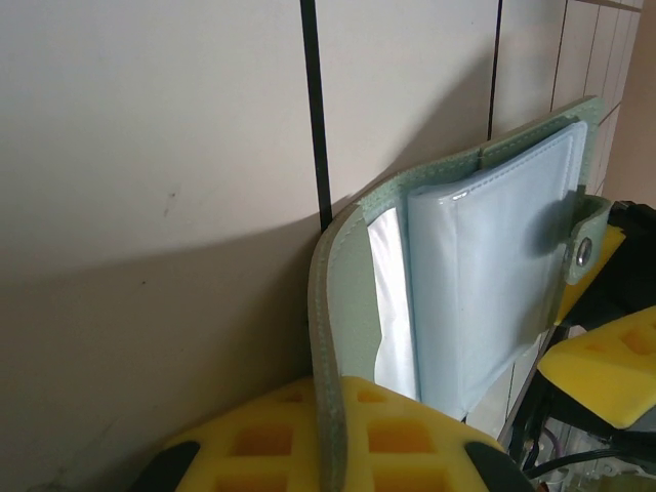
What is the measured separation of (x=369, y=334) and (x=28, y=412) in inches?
2.77

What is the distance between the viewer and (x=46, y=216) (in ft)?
0.15

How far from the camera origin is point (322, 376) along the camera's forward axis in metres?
0.07

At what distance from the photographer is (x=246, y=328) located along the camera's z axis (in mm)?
74

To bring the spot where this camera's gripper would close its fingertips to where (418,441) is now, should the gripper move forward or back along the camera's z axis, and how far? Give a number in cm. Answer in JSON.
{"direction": "back", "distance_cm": 2.5}

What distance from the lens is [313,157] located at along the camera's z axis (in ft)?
0.26

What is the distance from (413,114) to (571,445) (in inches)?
18.56

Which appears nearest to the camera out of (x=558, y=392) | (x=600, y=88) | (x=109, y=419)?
(x=109, y=419)

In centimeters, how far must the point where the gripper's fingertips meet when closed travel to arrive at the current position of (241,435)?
3.0

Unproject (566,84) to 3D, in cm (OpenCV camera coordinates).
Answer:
(14.5, -9.9, 24.3)

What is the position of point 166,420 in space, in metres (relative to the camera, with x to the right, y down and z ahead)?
(-0.025, 0.027, 0.064)

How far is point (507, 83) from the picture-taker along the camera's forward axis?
15.8 cm

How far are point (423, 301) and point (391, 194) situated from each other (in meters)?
0.04

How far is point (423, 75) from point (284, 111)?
52 millimetres

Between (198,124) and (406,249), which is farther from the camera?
(406,249)

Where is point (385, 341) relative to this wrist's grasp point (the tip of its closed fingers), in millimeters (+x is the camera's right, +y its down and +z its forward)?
(15, -9, 16)

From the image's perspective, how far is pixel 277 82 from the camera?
6.7 centimetres

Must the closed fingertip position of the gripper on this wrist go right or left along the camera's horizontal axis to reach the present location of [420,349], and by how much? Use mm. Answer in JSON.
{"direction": "right", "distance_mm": 28}

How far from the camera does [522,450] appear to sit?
0.39 meters

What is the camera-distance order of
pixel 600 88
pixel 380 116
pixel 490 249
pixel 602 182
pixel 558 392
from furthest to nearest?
pixel 602 182 → pixel 558 392 → pixel 600 88 → pixel 490 249 → pixel 380 116

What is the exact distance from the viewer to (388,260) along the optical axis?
103 millimetres

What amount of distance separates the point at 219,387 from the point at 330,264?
31 millimetres

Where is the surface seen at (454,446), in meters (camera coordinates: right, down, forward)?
(0.020, 0.030, 0.062)

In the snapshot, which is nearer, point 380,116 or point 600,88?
point 380,116

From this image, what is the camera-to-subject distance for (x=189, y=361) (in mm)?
65

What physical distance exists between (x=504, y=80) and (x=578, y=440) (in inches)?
16.80

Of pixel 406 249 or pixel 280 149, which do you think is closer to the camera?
pixel 280 149
